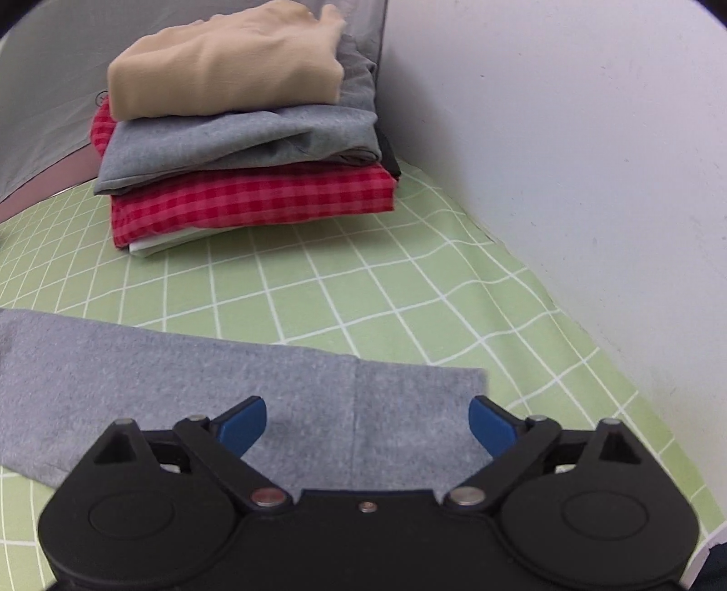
Q: In three-dimensional space, how far apart are point <354, 433> and point <418, 46>, in inches?
A: 15.1
Q: Could you tell me how far apart point <557, 315> and point <83, 329> really are, in inches?
A: 13.8
Q: Distance between point <337, 417> and point <452, 293> please
In inches, please.
A: 4.9
Q: Which has the larger distance to the camera, point <337, 417> or point <418, 46>?
A: point <418, 46>
Q: For this image, is the camera closer to point <452, 293> or not, when compared with point <614, 183>? (Y/N)
A: N
